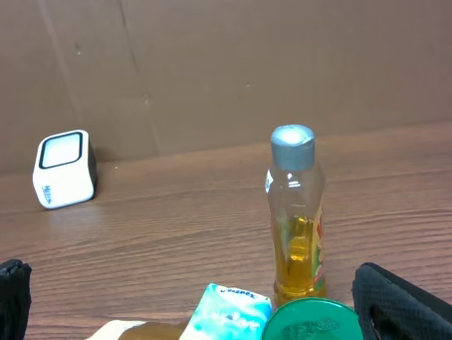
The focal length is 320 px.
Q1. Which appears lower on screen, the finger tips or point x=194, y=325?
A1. Point x=194, y=325.

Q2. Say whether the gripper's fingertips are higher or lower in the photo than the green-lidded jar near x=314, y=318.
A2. Higher.

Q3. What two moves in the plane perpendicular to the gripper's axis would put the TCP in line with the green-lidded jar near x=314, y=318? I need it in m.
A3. 0.068 m right and 0.094 m down.

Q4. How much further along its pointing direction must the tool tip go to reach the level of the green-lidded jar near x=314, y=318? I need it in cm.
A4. 6.3 cm.

